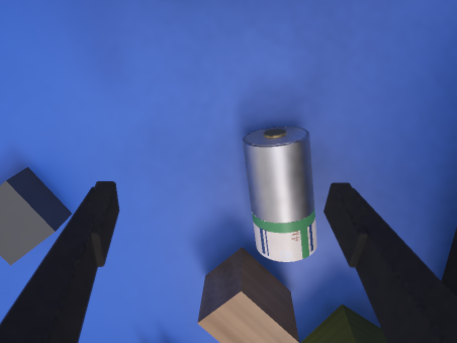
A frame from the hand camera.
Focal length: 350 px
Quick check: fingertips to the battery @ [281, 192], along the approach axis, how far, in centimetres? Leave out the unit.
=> 1.2
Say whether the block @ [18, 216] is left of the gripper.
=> Yes
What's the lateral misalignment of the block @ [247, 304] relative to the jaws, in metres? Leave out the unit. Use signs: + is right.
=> +0.012
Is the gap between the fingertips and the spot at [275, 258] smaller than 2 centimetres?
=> No
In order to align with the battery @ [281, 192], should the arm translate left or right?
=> right
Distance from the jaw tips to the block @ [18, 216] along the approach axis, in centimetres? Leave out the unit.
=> 3.1
